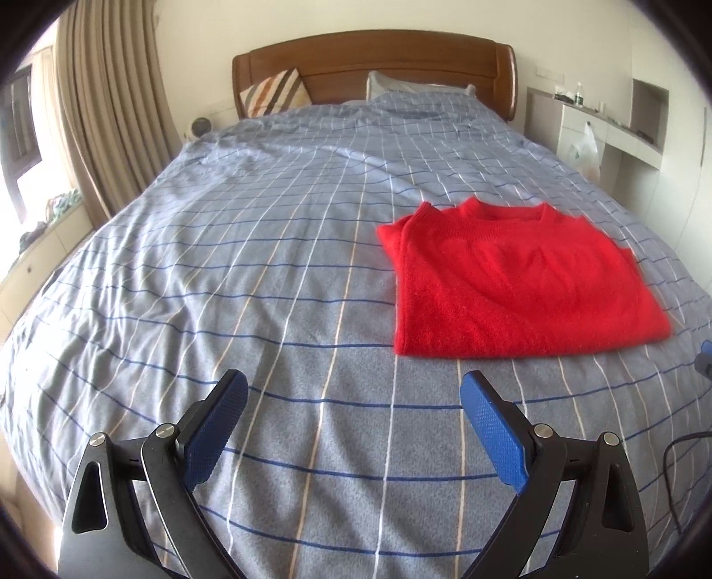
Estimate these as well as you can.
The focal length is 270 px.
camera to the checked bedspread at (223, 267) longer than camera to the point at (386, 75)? Nope.
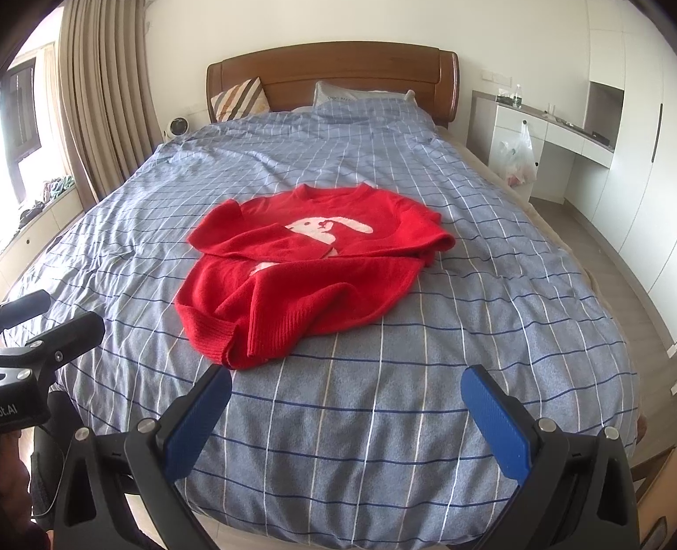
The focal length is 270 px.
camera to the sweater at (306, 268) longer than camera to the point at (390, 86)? Nope.
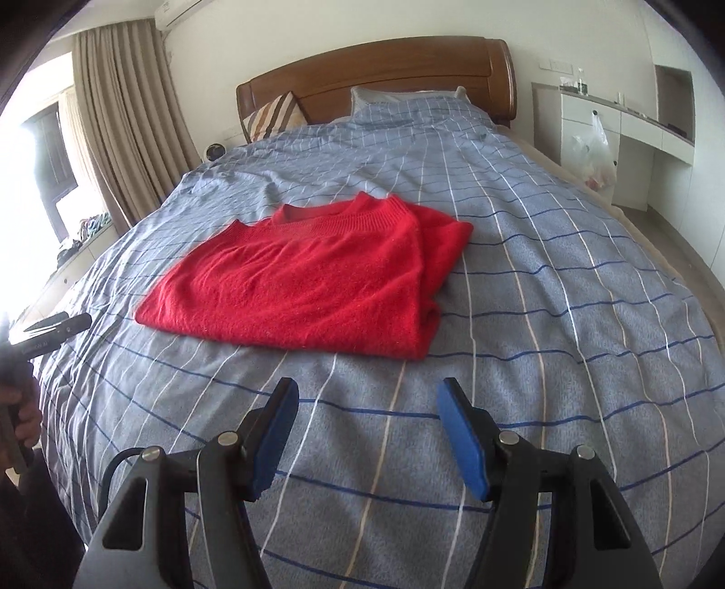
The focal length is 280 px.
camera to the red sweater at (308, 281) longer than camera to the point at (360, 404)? Yep.
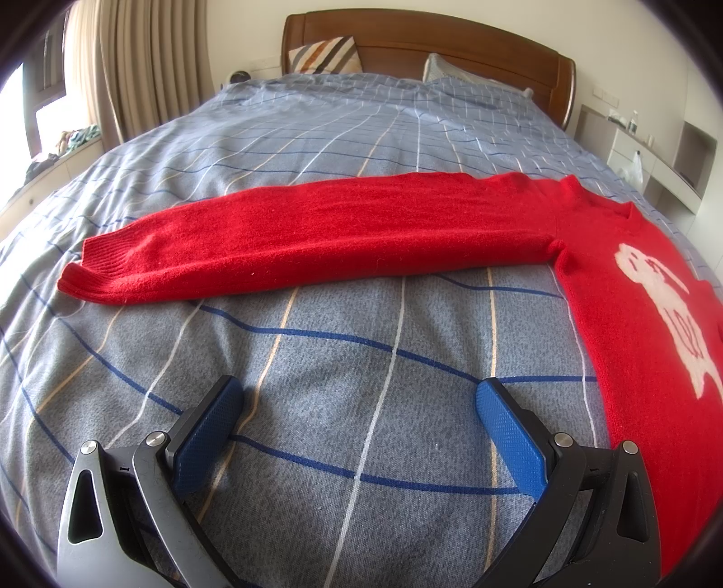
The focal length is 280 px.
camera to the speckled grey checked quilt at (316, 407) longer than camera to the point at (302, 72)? Nope.
